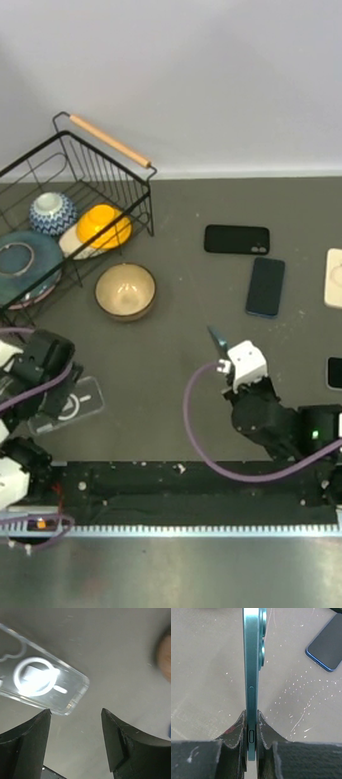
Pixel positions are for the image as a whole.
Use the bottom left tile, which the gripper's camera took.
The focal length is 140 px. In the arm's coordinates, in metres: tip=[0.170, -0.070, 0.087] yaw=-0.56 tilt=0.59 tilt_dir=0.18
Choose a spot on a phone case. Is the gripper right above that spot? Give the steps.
Phone case: pixel (25, 681)
Spot straight below the gripper: (54, 686)
Error right in the image ≈ -0.038 m
Error up in the image ≈ 0.015 m
Image right, in the arm's axes = (cos(yaw), sin(yaw)) = (cos(-0.56), sin(-0.56)) = (0.847, -0.531)
Image up, in the arm's axes = (-sin(yaw), cos(yaw)) = (0.531, 0.847)
Move = error right * image right + error up * image up = -0.038 * (0.847, -0.531) + 0.015 * (0.531, 0.847) = (-0.024, 0.033) m
New position = tip + move = (0.170, -0.070) + (-0.024, 0.033) = (0.146, -0.037) m
Distance to move = sqrt((-0.024)^2 + 0.033^2) = 0.041 m
Lined up (within 0.02 m)? 0.041 >= 0.02, so no
